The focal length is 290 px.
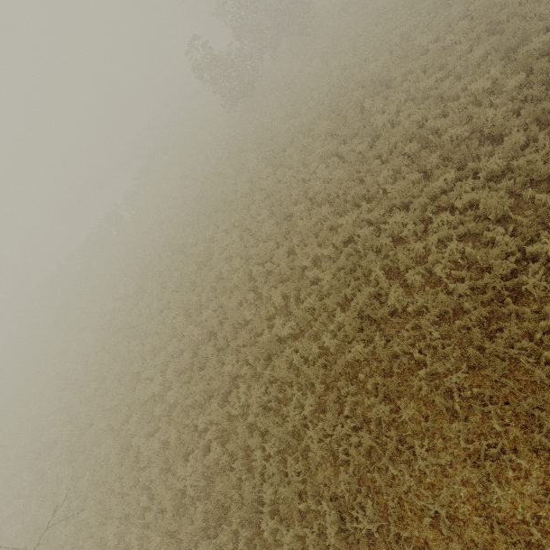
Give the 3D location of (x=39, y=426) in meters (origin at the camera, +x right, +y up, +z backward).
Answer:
(-13.82, -8.89, -16.72)

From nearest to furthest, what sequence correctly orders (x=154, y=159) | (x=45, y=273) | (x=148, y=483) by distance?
1. (x=148, y=483)
2. (x=154, y=159)
3. (x=45, y=273)

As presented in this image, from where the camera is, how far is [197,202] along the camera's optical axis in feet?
62.7

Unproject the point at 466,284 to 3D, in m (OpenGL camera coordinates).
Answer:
(4.40, -0.21, -6.70)

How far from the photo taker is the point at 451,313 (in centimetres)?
641

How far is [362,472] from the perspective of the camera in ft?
20.6

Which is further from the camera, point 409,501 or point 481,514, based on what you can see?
point 409,501

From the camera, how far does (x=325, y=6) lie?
23.9 metres

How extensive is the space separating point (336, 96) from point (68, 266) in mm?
32818

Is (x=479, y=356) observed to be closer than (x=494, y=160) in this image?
Yes

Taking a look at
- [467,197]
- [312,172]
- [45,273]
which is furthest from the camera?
[45,273]

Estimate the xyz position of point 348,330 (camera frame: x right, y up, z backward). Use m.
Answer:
(1.95, -1.47, -7.73)

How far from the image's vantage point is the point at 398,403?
618 centimetres

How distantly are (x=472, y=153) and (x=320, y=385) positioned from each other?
7.76 meters

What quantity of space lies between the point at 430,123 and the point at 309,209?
498 cm

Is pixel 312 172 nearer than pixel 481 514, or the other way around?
pixel 481 514

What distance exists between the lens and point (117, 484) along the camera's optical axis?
1028cm

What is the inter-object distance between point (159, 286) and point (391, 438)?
13.9m

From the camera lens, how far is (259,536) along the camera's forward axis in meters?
6.87

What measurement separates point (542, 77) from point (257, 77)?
67.6 ft

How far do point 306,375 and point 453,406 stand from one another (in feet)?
10.9
